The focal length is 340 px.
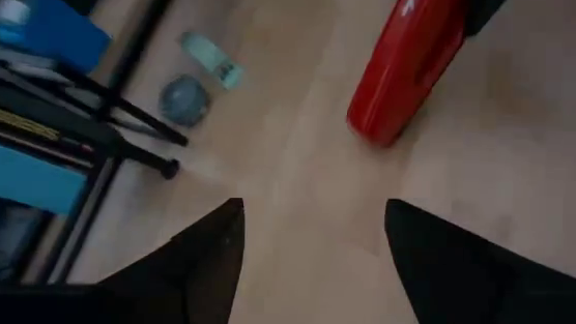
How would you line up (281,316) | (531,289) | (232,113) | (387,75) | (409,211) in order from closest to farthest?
(531,289)
(409,211)
(387,75)
(281,316)
(232,113)

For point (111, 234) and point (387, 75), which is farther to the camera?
point (111, 234)

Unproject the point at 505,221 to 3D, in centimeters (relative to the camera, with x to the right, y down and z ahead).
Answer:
(16.9, 4.6, 26.2)

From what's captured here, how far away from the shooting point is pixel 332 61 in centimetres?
38.3

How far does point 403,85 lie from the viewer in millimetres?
248

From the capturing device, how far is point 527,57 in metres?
0.295

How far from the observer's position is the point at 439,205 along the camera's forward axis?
28.6cm

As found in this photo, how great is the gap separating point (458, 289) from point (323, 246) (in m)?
0.250

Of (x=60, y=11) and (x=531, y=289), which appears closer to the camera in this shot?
(x=531, y=289)

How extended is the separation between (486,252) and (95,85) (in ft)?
1.141

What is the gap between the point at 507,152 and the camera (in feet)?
0.911

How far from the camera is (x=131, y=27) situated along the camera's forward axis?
0.333 metres

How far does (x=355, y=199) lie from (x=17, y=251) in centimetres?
50.3

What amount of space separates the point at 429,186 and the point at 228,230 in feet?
0.829

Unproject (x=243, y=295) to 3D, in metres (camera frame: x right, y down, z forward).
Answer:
(-0.044, 0.132, 0.332)

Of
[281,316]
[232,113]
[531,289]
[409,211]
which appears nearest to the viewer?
[531,289]

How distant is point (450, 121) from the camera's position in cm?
30.6

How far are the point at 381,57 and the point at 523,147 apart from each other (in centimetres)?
14.4

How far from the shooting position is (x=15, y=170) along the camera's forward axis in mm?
318

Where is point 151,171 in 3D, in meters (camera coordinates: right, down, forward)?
(-0.184, 0.012, 0.448)

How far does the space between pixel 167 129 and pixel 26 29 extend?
0.165 metres

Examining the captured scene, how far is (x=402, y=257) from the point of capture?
9.5cm

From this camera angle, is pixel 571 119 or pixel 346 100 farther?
pixel 346 100
